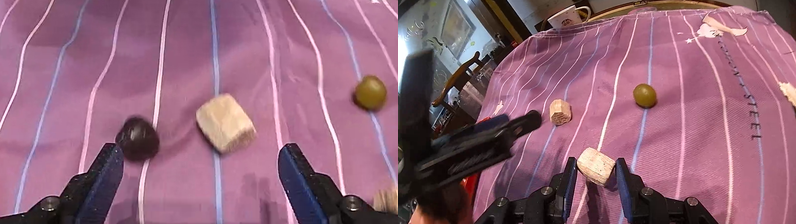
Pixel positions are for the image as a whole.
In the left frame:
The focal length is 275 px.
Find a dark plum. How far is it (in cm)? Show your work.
Pixel: (138, 138)
Endpoints: (126, 119), (149, 158)
Apparent size = √((149 - 126)² + (158 - 119)²) = 45 px
True size ≈ 2.8 cm
Depth = focal length · true size / apparent size = 275 · 2.8 / 45 = 17.1 cm
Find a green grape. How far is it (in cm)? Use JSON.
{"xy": [370, 92], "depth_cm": 18.0}
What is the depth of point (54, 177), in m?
0.154
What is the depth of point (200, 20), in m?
0.241
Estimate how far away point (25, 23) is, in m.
0.231
